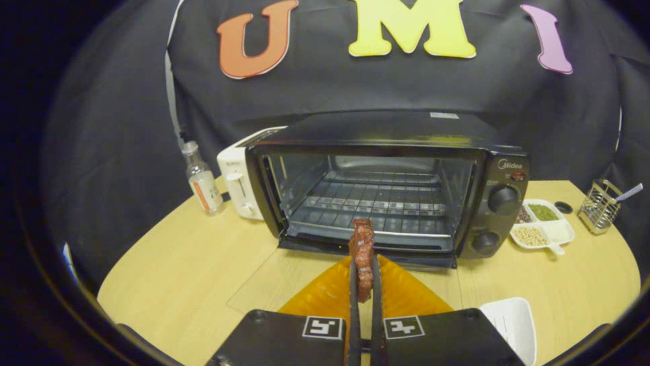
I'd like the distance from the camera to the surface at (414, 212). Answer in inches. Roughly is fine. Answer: 14 in
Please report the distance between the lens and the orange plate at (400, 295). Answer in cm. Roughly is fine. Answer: 9 cm
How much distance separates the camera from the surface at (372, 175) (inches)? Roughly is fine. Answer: 19 in
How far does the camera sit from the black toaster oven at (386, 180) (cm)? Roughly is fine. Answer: 45 cm
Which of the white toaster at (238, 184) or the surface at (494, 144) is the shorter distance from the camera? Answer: The surface at (494, 144)
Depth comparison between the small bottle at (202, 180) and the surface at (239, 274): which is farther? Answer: The small bottle at (202, 180)
